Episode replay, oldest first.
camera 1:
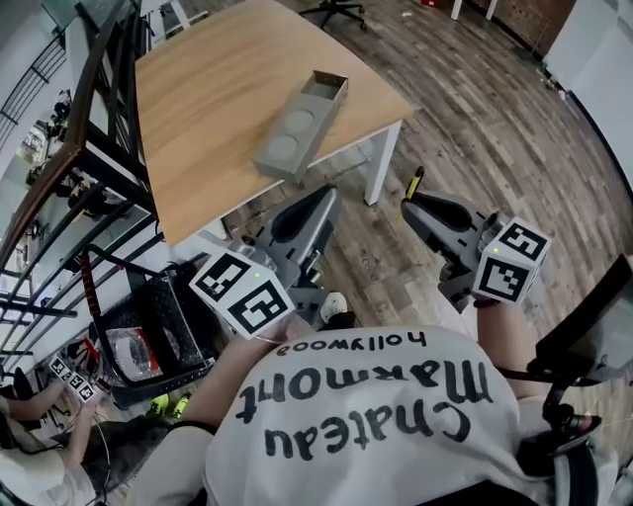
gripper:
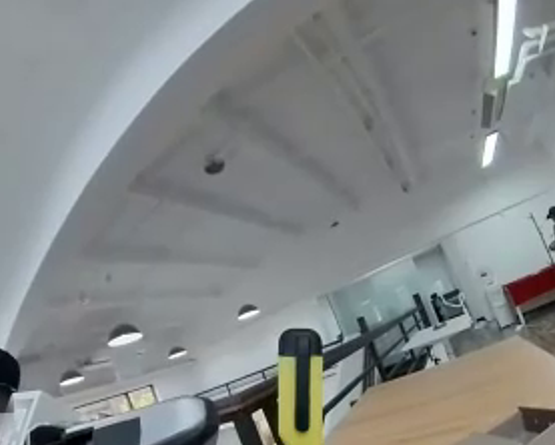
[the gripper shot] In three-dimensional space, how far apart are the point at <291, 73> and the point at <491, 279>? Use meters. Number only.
4.48
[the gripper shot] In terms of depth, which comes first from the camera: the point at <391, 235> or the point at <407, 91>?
point at <407, 91>
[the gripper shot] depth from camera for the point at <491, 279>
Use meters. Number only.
4.46
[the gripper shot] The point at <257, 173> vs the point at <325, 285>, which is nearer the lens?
point at <257, 173>
